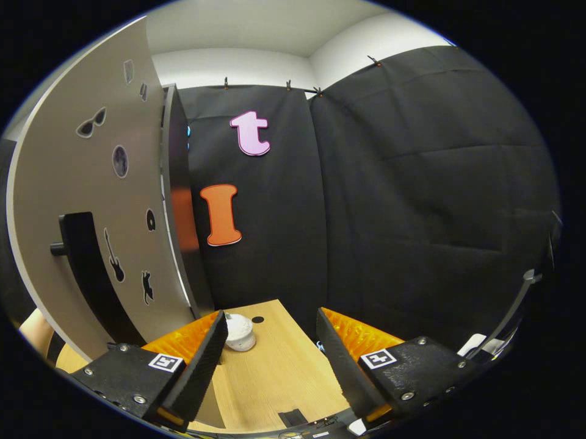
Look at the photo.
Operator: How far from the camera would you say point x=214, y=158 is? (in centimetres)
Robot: 24 centimetres from the camera.
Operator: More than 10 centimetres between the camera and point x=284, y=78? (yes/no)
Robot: Yes
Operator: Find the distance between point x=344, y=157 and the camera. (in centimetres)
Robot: 28 centimetres from the camera.
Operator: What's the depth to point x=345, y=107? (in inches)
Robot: The camera is 10 inches from point x=345, y=107.
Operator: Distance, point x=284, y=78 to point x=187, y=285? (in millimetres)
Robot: Estimated: 391 millimetres.
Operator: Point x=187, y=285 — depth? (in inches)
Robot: About 4 inches.
